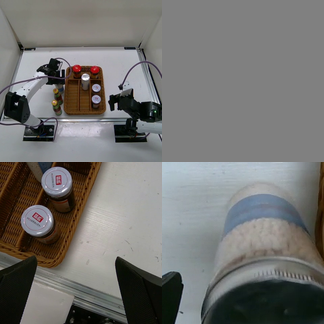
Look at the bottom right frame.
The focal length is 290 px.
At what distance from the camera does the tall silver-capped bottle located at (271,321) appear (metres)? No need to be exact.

~0.10 metres

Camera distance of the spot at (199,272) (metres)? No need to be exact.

~0.27 metres

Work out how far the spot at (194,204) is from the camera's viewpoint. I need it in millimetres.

~242 millimetres

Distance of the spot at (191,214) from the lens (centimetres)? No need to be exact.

~24 centimetres

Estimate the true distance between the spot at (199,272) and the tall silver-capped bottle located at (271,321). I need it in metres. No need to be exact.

~0.17 metres

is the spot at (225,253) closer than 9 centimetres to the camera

no

